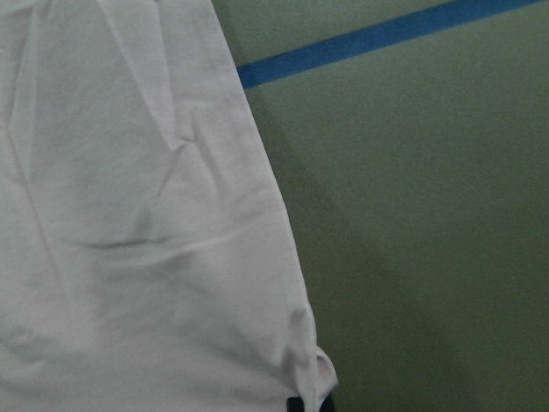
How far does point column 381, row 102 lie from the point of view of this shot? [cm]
16.3 cm

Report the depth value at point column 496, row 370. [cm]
15.5 cm

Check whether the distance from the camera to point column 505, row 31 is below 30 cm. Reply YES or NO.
YES

